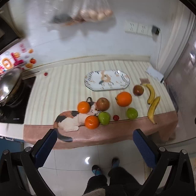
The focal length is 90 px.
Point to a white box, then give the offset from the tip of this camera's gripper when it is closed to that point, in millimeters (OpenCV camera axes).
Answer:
(155, 74), offset (445, -228, 468)

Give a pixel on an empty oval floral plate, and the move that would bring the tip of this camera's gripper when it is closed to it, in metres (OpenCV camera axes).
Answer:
(107, 80), offset (0.061, -0.147, 0.424)

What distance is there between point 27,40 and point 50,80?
382 millimetres

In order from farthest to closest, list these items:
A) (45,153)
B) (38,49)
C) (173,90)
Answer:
(173,90) → (38,49) → (45,153)

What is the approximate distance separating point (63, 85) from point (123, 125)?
41.3 cm

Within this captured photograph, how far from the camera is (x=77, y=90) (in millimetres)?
513

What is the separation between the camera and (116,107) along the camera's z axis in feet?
1.477

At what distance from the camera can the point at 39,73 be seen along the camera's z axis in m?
0.621

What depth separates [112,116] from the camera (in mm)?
423

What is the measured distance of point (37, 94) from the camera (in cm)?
50.4

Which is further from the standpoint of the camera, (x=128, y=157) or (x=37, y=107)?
(x=128, y=157)

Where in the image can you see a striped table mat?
(63, 84)

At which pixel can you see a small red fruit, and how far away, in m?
[115, 117], 0.403 m

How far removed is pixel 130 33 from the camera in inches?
20.01

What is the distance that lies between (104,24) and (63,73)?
442 millimetres

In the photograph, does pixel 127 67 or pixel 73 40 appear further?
pixel 127 67

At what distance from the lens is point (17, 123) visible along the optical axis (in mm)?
378

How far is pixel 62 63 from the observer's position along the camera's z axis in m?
0.652

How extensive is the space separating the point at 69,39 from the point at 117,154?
1.244 metres

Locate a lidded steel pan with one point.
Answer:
[7, 87]

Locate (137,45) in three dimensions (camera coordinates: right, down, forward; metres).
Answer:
(0.309, -0.408, 0.585)

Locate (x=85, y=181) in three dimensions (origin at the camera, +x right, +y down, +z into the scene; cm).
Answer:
(-13.3, 98.7, 75.1)

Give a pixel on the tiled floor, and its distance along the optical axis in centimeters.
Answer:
[78, 156], 93.0 centimeters
